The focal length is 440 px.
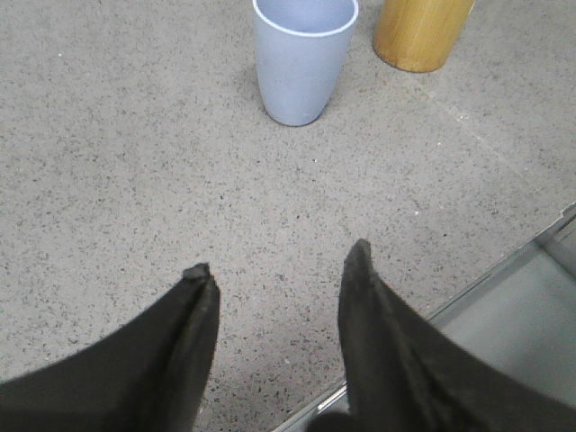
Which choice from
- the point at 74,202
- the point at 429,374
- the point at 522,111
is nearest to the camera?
the point at 429,374

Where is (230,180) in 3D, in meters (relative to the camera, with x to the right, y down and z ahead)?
(-0.047, -0.013, 0.359)

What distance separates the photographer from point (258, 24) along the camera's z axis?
31.7 cm

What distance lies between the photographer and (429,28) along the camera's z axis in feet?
1.36

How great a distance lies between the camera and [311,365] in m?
0.28

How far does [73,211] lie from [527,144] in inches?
15.46

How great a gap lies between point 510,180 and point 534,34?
23.4 centimetres

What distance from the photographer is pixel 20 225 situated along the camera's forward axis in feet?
1.05

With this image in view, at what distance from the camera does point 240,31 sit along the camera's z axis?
0.47 metres

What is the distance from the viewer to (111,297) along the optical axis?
296mm

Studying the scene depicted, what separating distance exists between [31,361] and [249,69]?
305 mm

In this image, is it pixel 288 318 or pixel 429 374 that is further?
pixel 288 318

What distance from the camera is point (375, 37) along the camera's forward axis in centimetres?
46.4

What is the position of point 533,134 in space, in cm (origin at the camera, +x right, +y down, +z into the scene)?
(22.9, -5.8, 41.7)

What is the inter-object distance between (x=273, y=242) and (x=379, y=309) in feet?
0.78

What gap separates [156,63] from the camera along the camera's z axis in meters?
0.43

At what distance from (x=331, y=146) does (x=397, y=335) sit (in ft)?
1.03

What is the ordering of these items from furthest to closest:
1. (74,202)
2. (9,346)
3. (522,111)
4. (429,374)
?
(522,111) → (74,202) → (9,346) → (429,374)

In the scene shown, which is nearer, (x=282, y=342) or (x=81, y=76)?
(x=282, y=342)

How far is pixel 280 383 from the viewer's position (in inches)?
10.76

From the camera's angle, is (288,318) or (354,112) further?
(354,112)

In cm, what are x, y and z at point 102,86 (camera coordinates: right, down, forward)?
(-17.1, -10.0, 40.7)

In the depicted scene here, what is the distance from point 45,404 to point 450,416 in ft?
0.18
